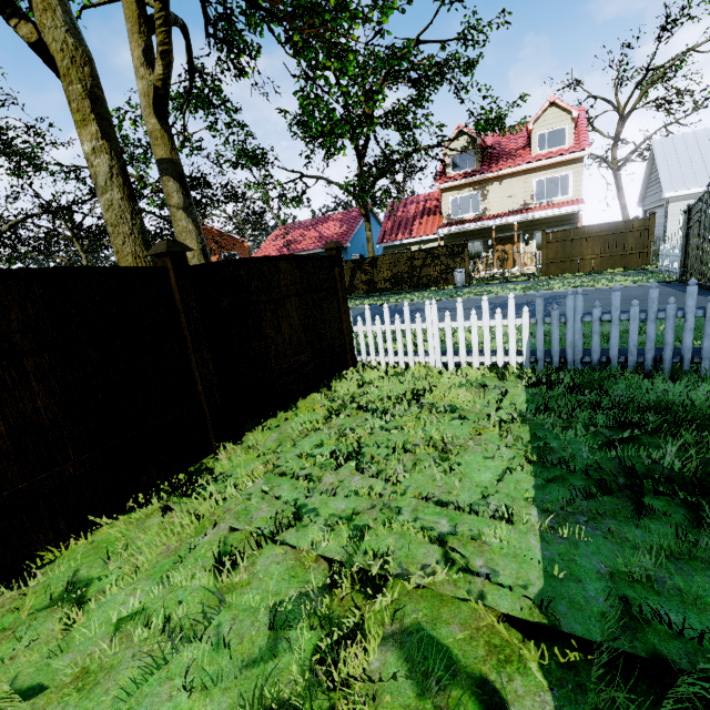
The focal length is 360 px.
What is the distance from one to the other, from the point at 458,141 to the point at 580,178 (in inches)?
295

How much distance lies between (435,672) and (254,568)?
1.25 meters

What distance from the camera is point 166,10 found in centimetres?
998

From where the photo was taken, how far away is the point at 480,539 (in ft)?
7.36

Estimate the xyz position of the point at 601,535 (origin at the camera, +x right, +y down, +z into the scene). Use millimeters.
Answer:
(1503, 1098, 2162)

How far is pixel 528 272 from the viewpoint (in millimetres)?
20812

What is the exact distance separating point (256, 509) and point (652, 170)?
29.8 metres

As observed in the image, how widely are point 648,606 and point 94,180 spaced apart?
21.9 ft

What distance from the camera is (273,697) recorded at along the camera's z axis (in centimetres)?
147

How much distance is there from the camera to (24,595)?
2.29 metres

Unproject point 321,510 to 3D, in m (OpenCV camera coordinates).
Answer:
(-0.26, 1.20, 2.72)

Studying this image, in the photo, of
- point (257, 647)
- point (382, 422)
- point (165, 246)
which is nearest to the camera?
point (257, 647)

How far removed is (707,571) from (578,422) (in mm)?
1754

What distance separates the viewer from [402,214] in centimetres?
2780

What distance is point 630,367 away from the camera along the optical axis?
187 inches

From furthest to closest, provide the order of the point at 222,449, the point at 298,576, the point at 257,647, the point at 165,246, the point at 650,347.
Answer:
the point at 650,347 → the point at 222,449 → the point at 165,246 → the point at 298,576 → the point at 257,647

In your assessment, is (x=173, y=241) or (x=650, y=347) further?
(x=650, y=347)

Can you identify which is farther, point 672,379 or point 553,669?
point 672,379

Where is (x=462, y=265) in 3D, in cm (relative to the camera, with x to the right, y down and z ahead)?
(622, -519, 2064)

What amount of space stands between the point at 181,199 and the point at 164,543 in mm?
11518

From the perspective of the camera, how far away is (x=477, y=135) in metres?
21.7

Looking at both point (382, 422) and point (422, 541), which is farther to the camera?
point (382, 422)

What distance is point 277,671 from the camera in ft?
5.43
